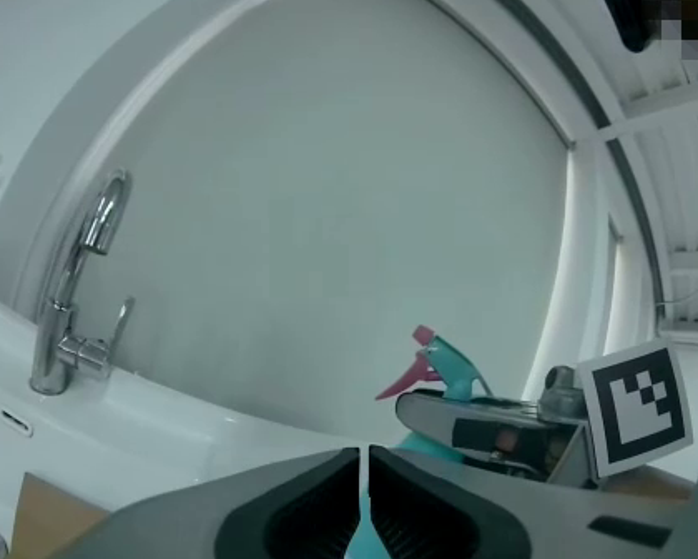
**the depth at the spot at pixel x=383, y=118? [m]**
0.68

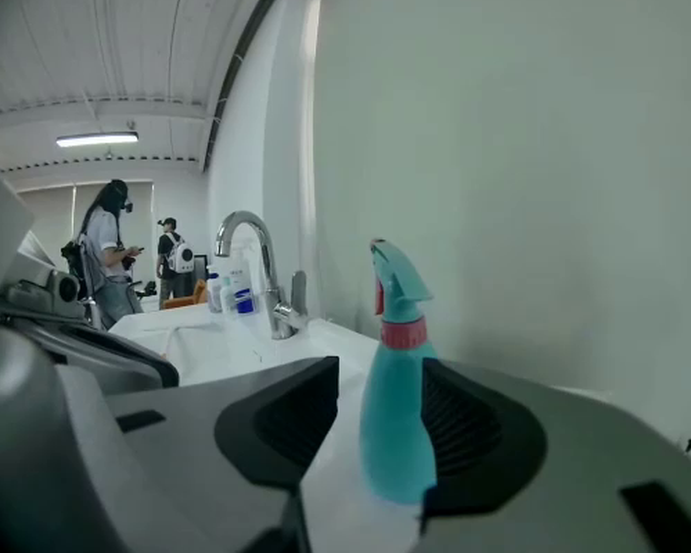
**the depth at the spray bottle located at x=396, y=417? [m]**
0.13

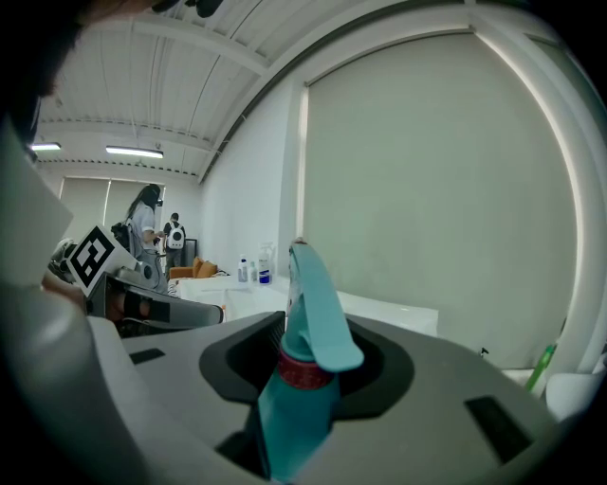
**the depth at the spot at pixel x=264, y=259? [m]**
0.78

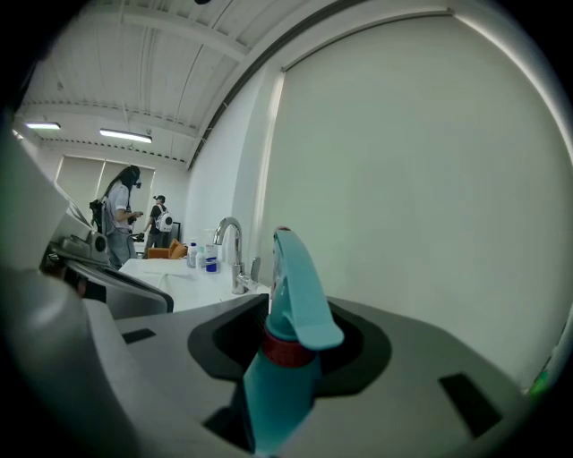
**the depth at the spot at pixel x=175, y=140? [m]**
2.20

